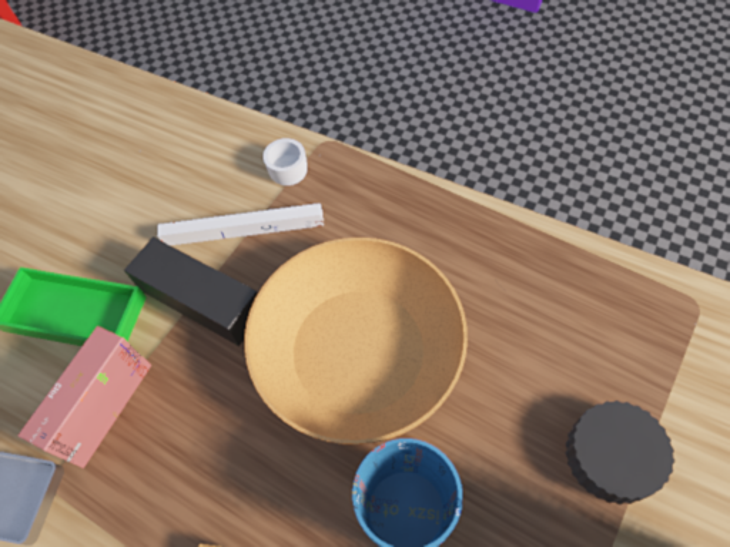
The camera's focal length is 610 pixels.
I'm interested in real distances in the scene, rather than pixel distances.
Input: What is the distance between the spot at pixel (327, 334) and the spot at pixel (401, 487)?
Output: about 112 mm
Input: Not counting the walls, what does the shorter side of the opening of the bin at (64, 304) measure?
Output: about 41 mm
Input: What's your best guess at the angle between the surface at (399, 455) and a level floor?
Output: about 87°
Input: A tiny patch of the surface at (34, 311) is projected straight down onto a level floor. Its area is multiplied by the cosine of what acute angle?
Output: about 0°
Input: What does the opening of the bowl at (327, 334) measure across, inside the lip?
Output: about 137 mm
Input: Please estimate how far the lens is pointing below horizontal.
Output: about 61°
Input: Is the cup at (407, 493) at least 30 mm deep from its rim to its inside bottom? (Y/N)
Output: Y
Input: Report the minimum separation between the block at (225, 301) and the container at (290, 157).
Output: about 97 mm
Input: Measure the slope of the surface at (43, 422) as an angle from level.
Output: about 0°
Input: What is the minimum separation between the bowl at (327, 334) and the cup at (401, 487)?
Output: about 9 mm
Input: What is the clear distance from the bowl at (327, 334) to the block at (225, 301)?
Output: about 6 mm
